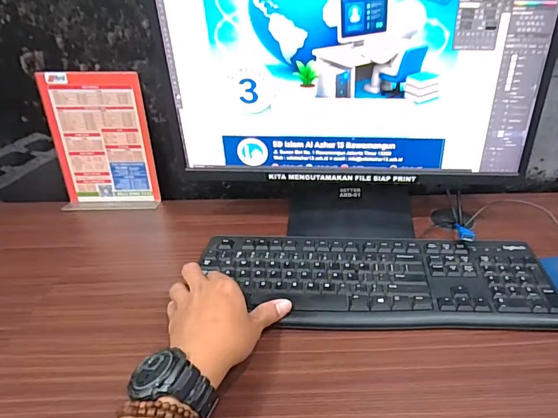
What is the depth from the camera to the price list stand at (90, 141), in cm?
64.0
